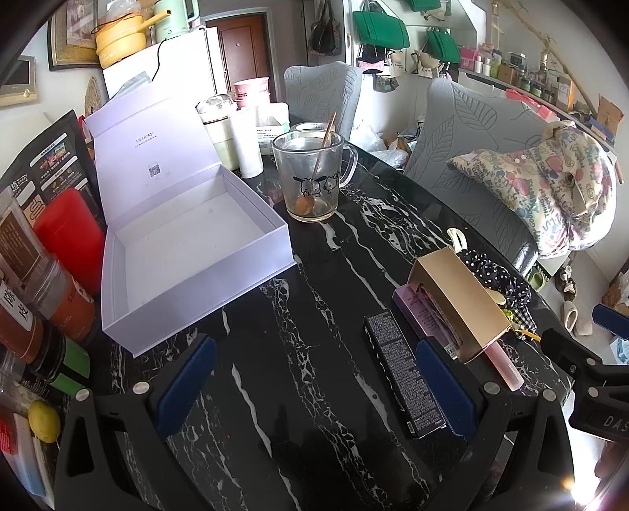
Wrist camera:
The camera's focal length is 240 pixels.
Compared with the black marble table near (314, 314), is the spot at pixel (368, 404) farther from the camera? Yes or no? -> no
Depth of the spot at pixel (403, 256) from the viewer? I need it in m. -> 0.277 m
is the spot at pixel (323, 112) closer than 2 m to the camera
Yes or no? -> yes
